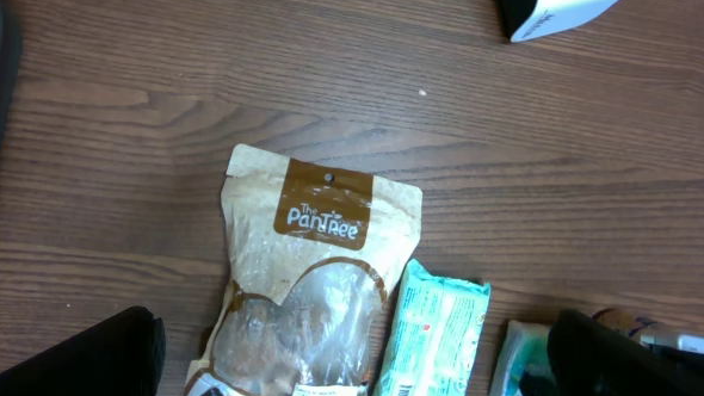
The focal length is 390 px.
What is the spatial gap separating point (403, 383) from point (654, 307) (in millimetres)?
265

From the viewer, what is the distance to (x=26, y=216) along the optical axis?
0.27 meters

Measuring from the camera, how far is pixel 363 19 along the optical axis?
12.53 inches

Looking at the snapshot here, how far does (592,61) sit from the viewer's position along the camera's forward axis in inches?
14.20

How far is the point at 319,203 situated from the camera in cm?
29.1

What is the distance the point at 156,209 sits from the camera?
0.952ft

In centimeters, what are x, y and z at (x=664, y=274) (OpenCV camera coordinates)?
(30.3, 7.5, 37.9)

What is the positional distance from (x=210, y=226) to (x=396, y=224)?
0.14 meters

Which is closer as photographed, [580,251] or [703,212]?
[580,251]

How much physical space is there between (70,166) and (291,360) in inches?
8.48

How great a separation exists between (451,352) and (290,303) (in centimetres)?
13.8

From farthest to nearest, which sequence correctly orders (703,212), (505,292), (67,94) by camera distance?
(703,212), (505,292), (67,94)

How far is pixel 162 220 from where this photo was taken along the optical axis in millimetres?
291

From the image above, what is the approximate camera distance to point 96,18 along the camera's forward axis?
0.918 feet

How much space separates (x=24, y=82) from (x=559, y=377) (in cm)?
36.0

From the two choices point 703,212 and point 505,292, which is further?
point 703,212

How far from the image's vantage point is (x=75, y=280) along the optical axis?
0.919 ft

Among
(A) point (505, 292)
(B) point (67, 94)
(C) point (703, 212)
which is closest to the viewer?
(B) point (67, 94)

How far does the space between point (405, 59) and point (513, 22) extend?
95mm

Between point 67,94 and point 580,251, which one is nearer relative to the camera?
point 67,94

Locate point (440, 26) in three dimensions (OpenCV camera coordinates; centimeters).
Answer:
(7.6, -14.7, 33.1)

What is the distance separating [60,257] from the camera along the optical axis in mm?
278

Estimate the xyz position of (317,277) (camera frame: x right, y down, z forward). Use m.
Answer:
(-0.025, 0.058, 0.284)
